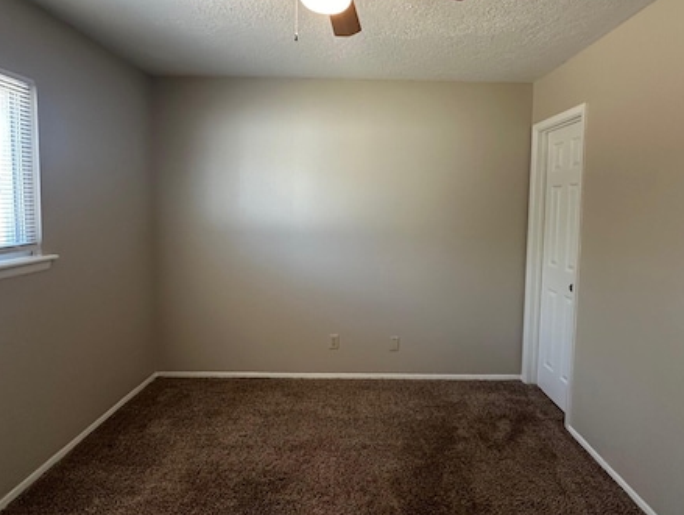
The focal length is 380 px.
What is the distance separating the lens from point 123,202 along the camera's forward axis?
277cm

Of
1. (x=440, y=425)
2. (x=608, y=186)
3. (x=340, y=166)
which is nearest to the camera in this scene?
(x=608, y=186)

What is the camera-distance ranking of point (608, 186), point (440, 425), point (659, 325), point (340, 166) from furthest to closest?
point (340, 166) → point (440, 425) → point (608, 186) → point (659, 325)

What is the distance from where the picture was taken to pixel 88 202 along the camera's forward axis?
2428 mm

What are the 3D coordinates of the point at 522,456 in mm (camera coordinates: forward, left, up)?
(2248, -1068, -1154)

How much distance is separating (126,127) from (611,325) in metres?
3.37

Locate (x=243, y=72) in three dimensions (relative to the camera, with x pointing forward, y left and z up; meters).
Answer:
(2.87, 0.74, 1.43)

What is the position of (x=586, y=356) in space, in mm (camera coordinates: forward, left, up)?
(2275, -1501, -596)

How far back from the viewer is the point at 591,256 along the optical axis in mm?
2212

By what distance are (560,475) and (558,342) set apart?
983 millimetres

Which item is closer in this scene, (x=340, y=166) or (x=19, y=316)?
(x=19, y=316)

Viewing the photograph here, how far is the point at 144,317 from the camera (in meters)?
3.11

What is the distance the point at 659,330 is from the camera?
1.71m

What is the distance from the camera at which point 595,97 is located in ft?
6.93

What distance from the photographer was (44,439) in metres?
2.21

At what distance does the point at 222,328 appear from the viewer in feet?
10.7

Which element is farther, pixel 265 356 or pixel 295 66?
pixel 265 356

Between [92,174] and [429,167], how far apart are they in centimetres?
236

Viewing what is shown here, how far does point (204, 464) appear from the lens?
226cm

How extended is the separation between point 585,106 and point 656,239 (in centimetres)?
99

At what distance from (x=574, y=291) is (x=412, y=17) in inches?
75.9

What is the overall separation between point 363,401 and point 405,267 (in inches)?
42.6

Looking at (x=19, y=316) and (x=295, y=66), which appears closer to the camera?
(x=19, y=316)
